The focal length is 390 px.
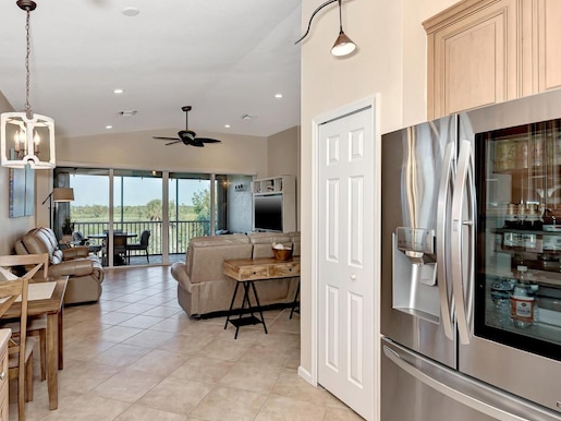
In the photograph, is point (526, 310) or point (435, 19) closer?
point (526, 310)

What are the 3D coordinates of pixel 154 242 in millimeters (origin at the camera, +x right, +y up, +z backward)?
(-2851, -724, -8600)

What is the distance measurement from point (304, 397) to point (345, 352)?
0.49 metres

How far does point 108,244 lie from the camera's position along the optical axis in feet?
26.3

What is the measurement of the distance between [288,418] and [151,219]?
6755mm

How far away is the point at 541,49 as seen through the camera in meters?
1.55

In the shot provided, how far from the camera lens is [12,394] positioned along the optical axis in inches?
107

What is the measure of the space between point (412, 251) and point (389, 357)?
593mm

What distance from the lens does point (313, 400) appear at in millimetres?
2762

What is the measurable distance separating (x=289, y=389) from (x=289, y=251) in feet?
5.40

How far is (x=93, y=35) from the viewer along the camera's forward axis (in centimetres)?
334

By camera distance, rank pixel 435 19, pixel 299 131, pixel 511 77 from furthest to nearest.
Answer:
pixel 299 131, pixel 435 19, pixel 511 77

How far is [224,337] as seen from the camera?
4.00 m

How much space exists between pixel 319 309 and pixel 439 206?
1.51 meters

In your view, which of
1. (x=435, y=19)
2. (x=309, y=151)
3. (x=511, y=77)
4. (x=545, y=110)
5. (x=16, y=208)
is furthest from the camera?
(x=16, y=208)

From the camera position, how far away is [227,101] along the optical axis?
21.4ft

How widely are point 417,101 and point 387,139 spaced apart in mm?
281

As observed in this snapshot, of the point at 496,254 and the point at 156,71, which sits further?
the point at 156,71

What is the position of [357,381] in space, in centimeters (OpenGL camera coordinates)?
(50, -110, -255)

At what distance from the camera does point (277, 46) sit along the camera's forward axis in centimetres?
428

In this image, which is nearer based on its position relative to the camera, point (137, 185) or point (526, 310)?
point (526, 310)

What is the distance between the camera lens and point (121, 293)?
5902 millimetres

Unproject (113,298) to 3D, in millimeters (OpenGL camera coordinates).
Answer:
(-2467, -1296, -5620)
